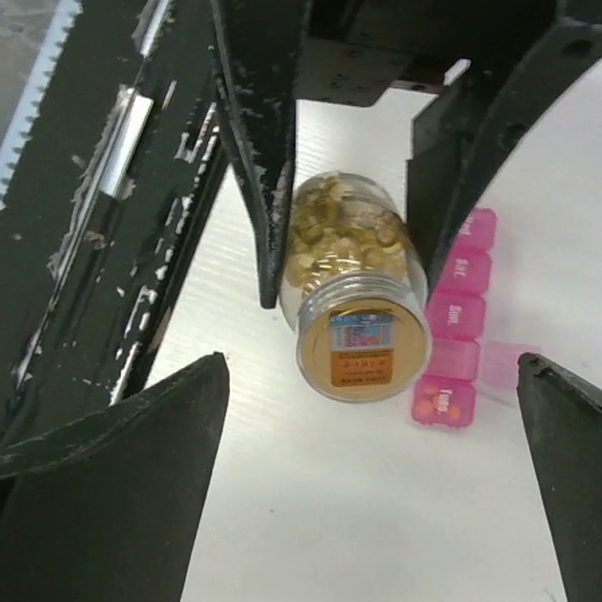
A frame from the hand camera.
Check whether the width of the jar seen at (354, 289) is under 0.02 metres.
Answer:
no
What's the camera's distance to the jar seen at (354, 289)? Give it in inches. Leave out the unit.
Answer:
5.8
